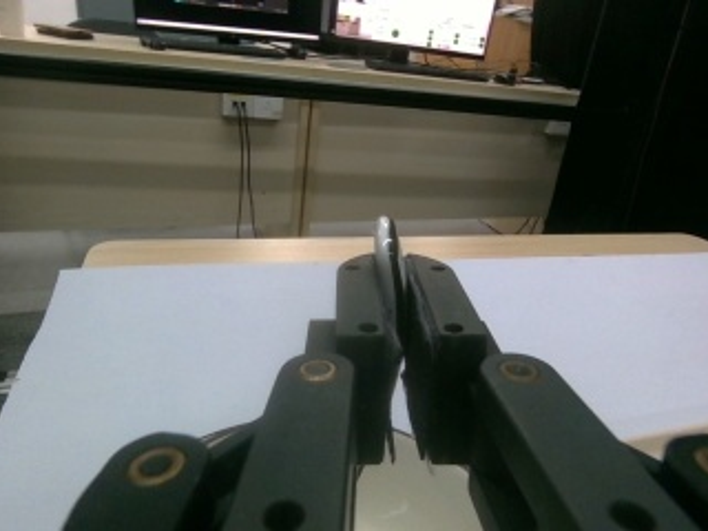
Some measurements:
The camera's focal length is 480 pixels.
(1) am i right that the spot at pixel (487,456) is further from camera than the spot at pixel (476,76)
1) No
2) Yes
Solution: 1) No
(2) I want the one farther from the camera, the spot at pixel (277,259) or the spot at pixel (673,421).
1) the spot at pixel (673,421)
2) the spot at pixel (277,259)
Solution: 2) the spot at pixel (277,259)
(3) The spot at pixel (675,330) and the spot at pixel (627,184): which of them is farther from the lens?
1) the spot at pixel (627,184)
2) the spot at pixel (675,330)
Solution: 1) the spot at pixel (627,184)
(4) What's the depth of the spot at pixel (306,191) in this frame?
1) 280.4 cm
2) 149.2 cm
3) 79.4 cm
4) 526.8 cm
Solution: 2) 149.2 cm
